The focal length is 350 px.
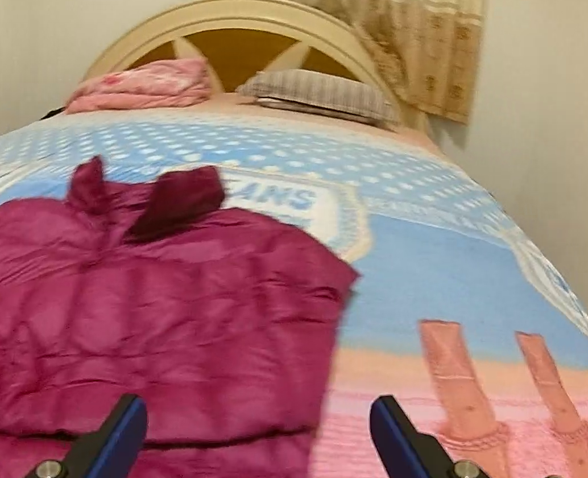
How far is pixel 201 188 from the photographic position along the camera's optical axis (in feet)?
1.13

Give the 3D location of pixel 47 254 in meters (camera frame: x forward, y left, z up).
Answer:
(0.271, 0.231, -0.004)

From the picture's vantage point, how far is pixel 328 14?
1.41 metres

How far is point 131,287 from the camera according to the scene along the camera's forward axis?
241 millimetres

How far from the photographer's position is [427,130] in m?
1.59

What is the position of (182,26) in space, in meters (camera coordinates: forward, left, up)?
(1.469, 0.510, 1.107)

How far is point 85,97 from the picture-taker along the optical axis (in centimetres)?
119.0

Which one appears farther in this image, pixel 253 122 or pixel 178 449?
pixel 253 122

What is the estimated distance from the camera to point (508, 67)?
1.39 metres

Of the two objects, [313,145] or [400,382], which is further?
[313,145]

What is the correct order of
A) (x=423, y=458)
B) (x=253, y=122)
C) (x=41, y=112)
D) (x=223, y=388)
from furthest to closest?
1. (x=41, y=112)
2. (x=253, y=122)
3. (x=223, y=388)
4. (x=423, y=458)

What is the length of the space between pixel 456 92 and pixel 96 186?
1683mm

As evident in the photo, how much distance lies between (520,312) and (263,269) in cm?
31.2

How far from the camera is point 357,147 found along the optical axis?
35.16 inches

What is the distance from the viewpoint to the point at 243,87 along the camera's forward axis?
1.33 m

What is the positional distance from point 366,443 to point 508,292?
312 mm

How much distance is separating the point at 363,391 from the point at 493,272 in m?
0.31
